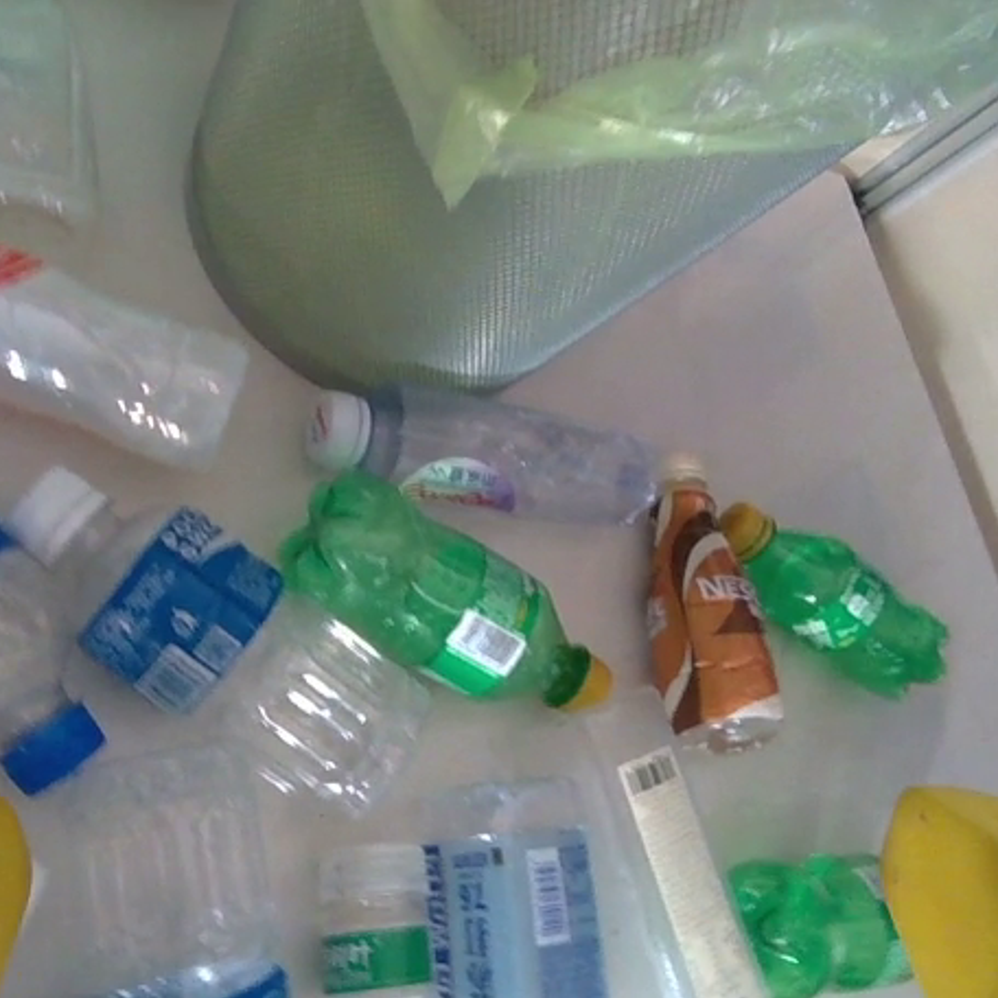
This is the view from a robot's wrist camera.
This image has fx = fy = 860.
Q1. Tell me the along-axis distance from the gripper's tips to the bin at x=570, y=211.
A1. 23.9 cm.

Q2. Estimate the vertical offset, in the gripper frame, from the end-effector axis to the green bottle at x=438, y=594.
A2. 10.5 cm down.

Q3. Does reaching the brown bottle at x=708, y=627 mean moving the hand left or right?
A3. Right.

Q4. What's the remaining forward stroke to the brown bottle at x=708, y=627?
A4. 28.8 cm.

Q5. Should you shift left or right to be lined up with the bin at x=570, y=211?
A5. Right.

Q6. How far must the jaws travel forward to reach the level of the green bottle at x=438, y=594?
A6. 22.6 cm.

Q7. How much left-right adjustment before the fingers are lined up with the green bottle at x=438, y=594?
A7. 0.3 cm to the left.

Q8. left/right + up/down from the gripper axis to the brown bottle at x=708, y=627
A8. 12.8 cm to the right, 16.0 cm down.

